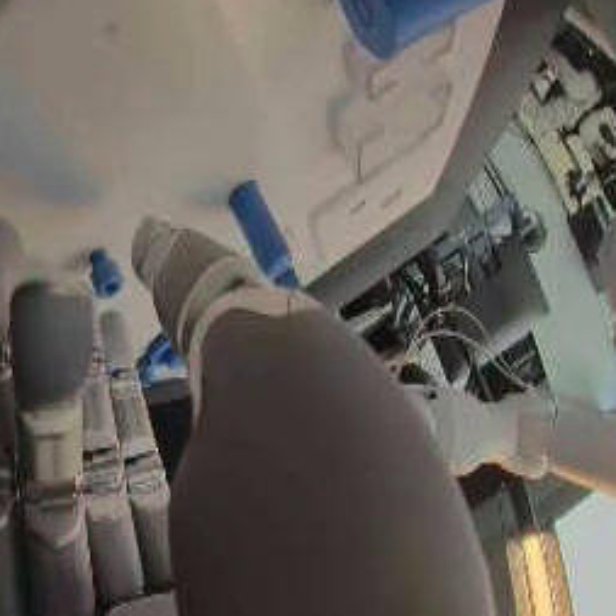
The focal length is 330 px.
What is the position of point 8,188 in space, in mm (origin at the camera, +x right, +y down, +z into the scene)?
(-88, -36, 71)

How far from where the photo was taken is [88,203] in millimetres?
101

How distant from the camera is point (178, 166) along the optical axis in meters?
0.121

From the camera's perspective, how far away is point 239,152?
5.58 inches

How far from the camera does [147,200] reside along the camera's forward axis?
122mm

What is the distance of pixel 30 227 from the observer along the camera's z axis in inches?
3.44

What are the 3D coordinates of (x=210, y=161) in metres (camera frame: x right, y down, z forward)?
(-0.038, -0.051, 0.133)

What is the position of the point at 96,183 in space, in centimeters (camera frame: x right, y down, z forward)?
(-7.0, -3.9, 9.7)

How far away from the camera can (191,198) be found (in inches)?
5.52

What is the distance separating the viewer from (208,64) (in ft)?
0.326

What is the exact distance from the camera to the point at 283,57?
0.124 meters

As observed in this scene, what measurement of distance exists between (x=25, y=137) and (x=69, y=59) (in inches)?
0.87

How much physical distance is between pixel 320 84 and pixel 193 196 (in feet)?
0.242

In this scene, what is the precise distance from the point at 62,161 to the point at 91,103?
18mm

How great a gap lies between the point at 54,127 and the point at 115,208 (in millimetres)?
42

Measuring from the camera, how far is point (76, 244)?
0.361ft

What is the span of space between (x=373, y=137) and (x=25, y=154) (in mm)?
172
